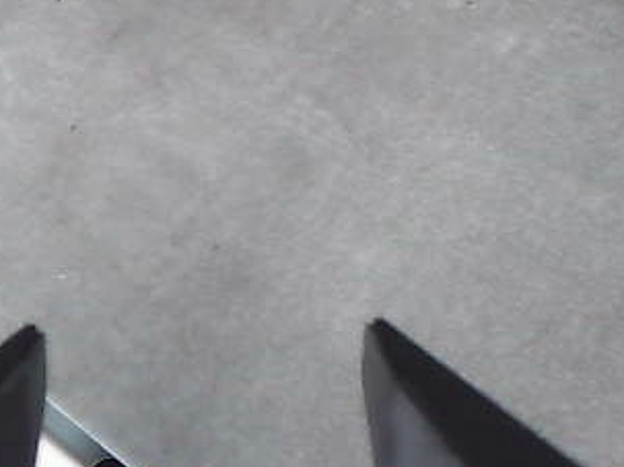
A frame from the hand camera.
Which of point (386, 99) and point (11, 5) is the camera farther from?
point (11, 5)
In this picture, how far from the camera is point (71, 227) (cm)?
39.2 centimetres
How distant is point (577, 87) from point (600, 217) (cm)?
5.2 centimetres
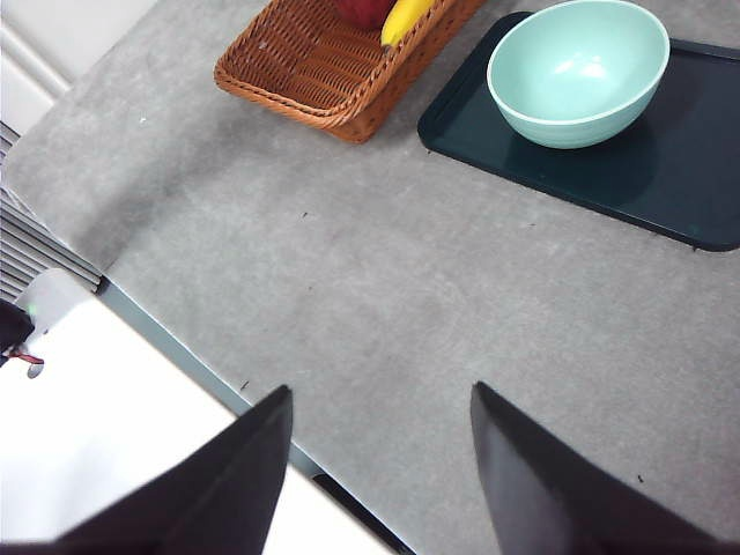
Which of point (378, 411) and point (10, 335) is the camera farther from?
point (10, 335)
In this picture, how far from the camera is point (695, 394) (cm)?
29.7 centimetres
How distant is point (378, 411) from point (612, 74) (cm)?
31.0 centimetres
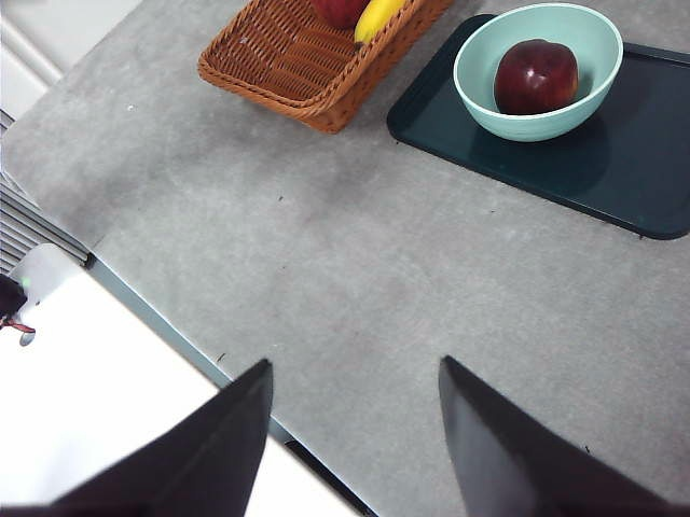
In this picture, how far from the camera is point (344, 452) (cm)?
33.3 centimetres
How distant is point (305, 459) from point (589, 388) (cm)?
19.7 centimetres
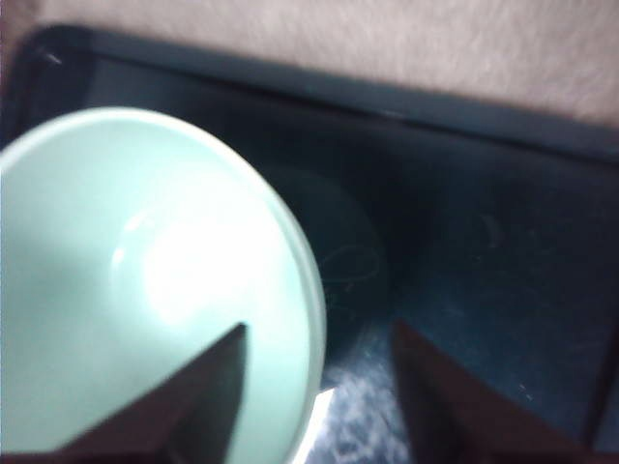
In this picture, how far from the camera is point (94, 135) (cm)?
12.3 centimetres
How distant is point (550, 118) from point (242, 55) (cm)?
11.0 centimetres
